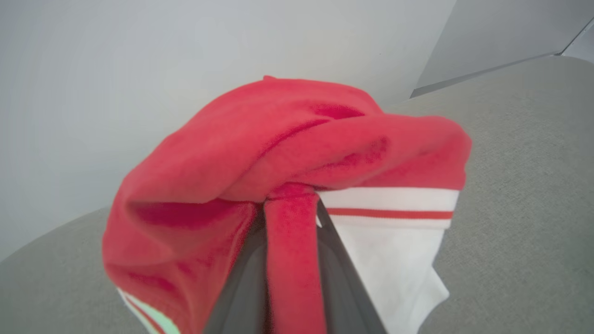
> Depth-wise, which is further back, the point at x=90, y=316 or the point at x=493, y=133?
The point at x=493, y=133
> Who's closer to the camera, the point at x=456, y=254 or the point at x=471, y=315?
The point at x=471, y=315
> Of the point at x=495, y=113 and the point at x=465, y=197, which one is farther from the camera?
The point at x=495, y=113
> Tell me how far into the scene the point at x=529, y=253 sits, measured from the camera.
Roughly 21.9cm
